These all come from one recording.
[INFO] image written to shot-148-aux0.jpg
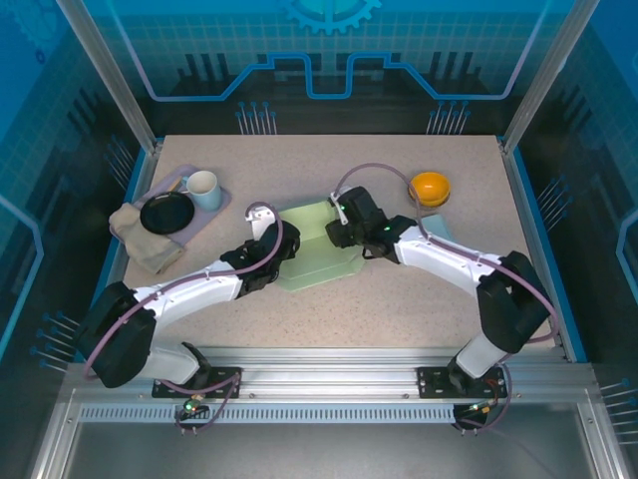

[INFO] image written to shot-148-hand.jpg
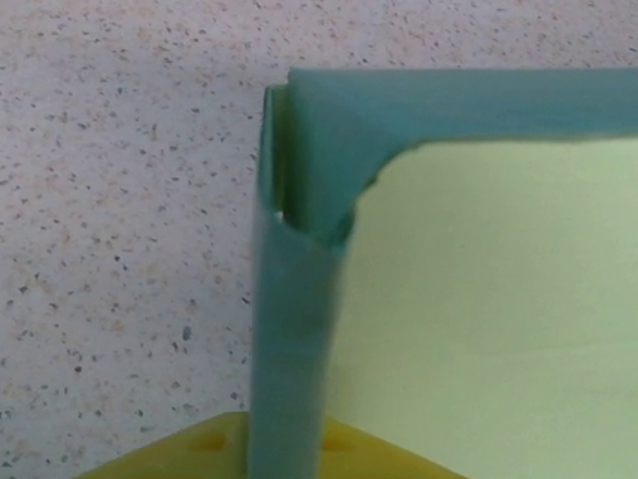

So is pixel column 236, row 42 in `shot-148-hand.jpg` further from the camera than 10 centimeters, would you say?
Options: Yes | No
Yes
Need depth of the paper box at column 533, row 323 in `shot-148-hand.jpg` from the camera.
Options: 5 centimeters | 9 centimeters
9 centimeters
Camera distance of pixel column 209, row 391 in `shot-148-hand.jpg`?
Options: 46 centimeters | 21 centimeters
21 centimeters
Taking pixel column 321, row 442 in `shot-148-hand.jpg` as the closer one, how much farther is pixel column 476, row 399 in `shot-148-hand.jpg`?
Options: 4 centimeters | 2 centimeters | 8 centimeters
2 centimeters
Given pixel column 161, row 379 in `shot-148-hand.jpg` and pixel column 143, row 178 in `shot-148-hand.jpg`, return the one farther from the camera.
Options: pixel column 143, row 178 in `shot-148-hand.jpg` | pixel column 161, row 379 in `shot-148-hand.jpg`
pixel column 143, row 178 in `shot-148-hand.jpg`
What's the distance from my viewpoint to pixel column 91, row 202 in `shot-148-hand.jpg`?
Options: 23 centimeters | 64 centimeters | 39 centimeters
23 centimeters
